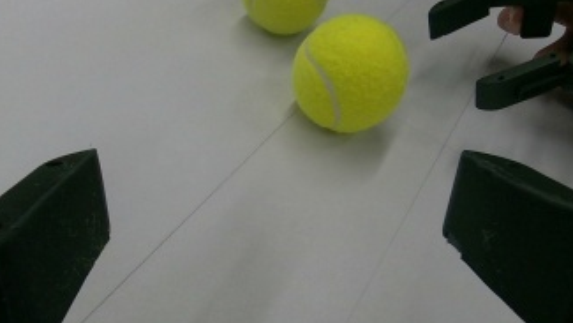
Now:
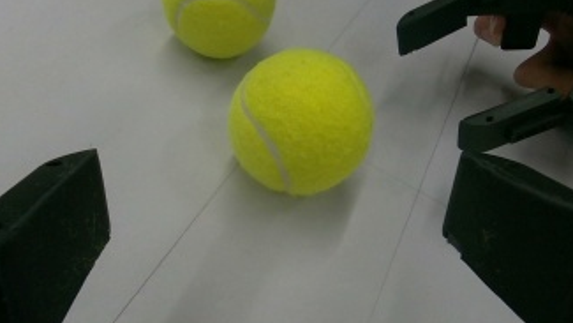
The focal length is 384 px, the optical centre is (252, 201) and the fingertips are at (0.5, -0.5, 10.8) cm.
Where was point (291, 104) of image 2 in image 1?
[345, 49]
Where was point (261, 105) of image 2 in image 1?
[322, 50]
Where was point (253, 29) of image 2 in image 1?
[312, 8]
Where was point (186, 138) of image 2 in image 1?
[253, 90]
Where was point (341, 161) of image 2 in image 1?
[381, 97]
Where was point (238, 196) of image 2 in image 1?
[294, 134]
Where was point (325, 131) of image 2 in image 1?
[370, 70]
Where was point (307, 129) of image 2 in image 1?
[357, 68]
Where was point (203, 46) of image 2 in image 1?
[271, 22]
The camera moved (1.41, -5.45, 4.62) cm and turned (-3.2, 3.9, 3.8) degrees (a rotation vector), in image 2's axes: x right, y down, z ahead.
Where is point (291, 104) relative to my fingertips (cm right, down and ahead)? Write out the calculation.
In image 1: (345, 49)
Lens distortion: small
Without the rotation = (345, 49) rotated by (3.2, -3.9, -3.8) degrees = (309, 21)
Parallax in y = 21 - 104 = -83 px
Pixels from centre = 21 - 201 = -180 px
Depth = (focal length · move down - pixels from centre · move ahead) / parallax = (384 · (-5.45) - (-180) · 4.62) / (-83) = (-2092.8 - (-831.6)) / (-83) = -1261.2 / (-83) = 15.2 cm
Right of the camera = (x - centre x) · depth / focal length = (291 - 252) · 15.2 / 384 = 1.5 cm
Down from the camera = (y - centre y) · depth / focal length = (104 - 201) · 15.2 / 384 = -3.8 cm
Offset = (right, down, depth) - fingertips = (1.5, -3.8, 15.2) - (0.5, -0.5, 10.8) = (1.0, -3.3, 4.4) cm
Between the fingers? no
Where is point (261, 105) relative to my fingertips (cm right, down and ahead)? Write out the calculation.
In image 1: (322, 50)
Lens distortion: small
Without the rotation = (322, 50) rotated by (3.2, -3.9, -3.8) degrees = (286, 23)
Parallax in y = 23 - 105 = -82 px
Pixels from centre = 23 - 201 = -178 px
Depth = (focal length · move down - pixels from centre · move ahead) / parallax = (384 · (-5.45) - (-178) · 4.62) / (-82) = (-2092.8 - (-822.36)) / (-82) = -1270.44 / (-82) = 15.5 cm
Right of the camera = (x - centre x) · depth / focal length = (261 - 252) · 15.5 / 384 = 0.4 cm
Down from the camera = (y - centre y) · depth / focal length = (105 - 201) · 15.5 / 384 = -3.9 cm
Offset = (right, down, depth) - fingertips = (0.4, -3.9, 15.5) - (0.5, -0.5, 10.8) = (-0.1, -3.4, 4.7) cm
Between the fingers? no
